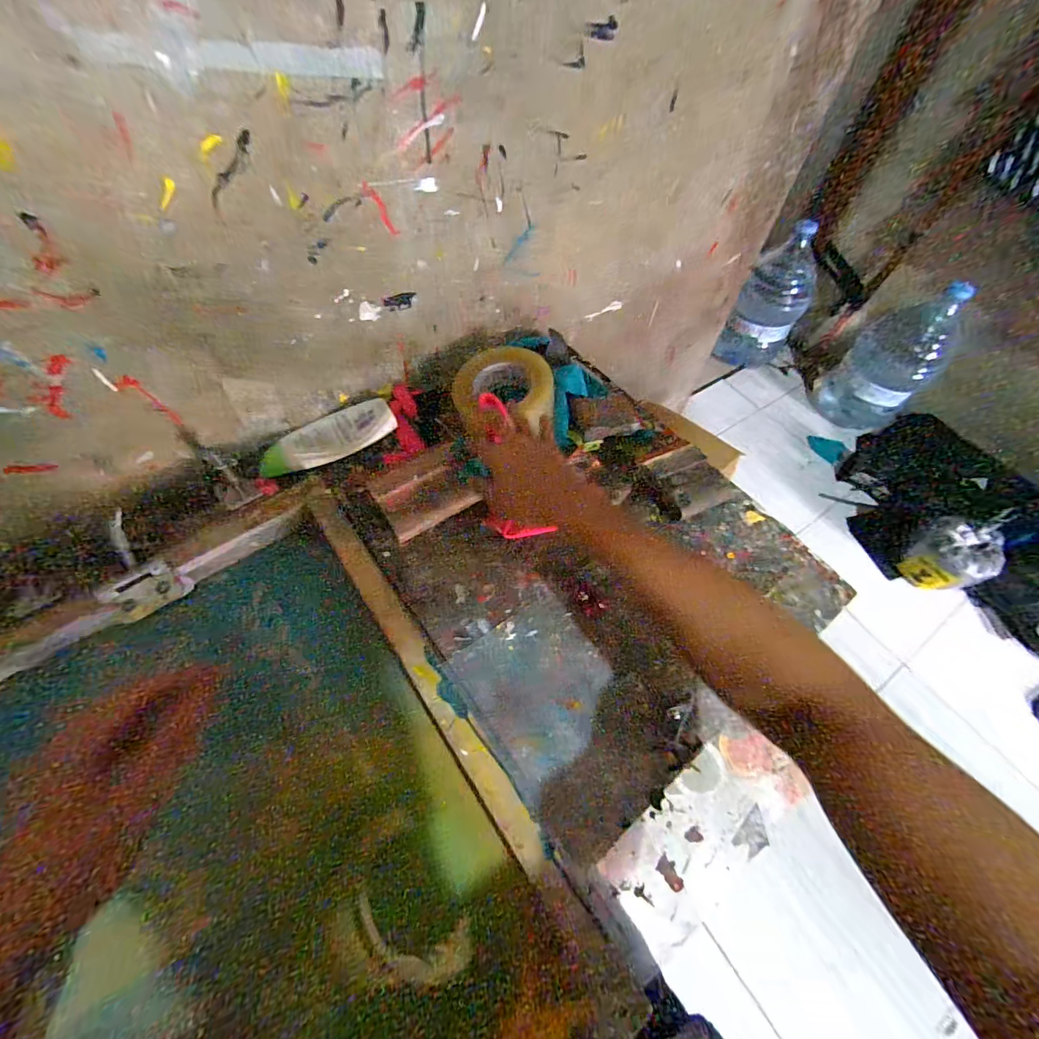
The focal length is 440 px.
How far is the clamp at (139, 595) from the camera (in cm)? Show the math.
Edges: (96, 595), (195, 585)
Real size ≈ 9.8 cm
Apparent size = √((195 - 96)² + (595 - 585)²) = 100 px
Depth = focal length · real size / apparent size = 440 · 9.8 / 100 = 43.1 cm
